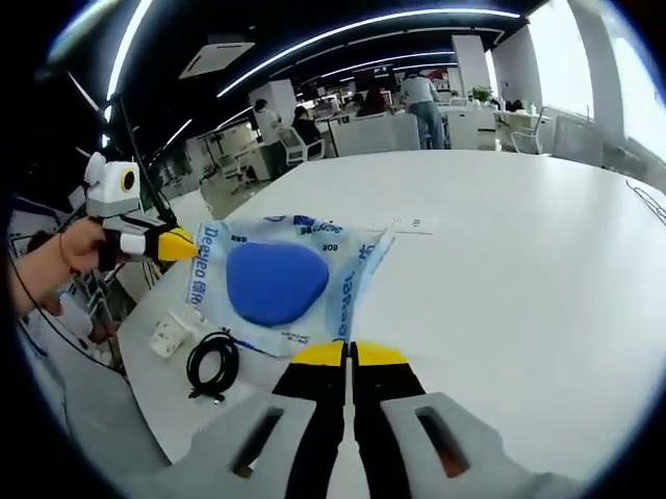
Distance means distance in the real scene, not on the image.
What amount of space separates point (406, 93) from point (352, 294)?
2.66 metres

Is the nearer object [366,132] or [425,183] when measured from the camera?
[425,183]

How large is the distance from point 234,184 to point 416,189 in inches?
183.62

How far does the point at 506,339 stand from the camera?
0.628ft

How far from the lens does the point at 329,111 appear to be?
311.5 cm

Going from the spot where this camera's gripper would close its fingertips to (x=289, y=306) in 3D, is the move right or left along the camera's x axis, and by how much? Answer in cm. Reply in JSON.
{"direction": "left", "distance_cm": 5.6}

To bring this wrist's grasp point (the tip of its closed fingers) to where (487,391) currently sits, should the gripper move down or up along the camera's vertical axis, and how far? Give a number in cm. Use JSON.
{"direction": "down", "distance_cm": 10.2}

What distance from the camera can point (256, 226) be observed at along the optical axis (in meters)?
0.21

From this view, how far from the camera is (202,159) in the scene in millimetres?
4502

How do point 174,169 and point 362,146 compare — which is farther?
point 174,169

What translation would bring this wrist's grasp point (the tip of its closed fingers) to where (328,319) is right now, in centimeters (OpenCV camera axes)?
(-2.3, 0.1, 2.7)

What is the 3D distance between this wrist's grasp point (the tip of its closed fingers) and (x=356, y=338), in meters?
0.15

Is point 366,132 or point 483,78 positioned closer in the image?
point 366,132

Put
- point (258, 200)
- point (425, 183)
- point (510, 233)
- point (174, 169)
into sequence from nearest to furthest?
point (510, 233) → point (425, 183) → point (258, 200) → point (174, 169)

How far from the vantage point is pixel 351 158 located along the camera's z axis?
3.207 feet

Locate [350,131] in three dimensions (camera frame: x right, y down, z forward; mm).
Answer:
(34, -589, 1065)

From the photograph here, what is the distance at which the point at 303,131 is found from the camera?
2.72 m

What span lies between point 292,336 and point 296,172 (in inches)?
39.05

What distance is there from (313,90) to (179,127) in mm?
3837

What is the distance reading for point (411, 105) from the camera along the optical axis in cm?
205.1

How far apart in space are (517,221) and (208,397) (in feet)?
2.05

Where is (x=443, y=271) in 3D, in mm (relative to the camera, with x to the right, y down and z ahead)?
(153, 45, 310)

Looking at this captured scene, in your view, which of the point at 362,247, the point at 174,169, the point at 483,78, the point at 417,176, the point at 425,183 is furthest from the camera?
the point at 174,169

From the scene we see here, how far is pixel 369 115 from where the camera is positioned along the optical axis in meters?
2.17

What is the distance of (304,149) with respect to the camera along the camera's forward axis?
8.975 ft

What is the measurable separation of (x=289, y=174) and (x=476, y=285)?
0.98m

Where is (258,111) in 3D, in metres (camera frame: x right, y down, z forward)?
(-1.402, -2.155, 2.964)
